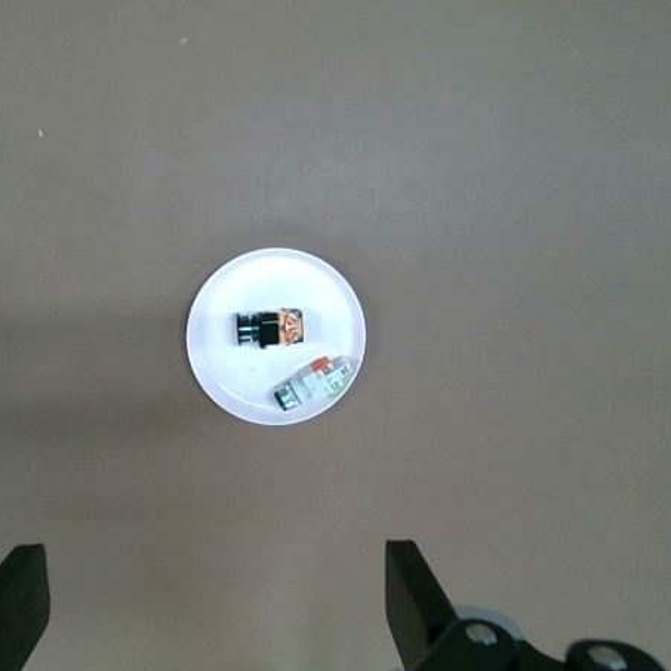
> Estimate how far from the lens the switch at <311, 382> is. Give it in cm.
59.2 centimetres
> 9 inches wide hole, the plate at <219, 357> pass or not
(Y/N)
Y
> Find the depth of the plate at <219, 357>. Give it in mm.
604 millimetres
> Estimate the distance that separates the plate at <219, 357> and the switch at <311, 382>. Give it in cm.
9.9 centimetres
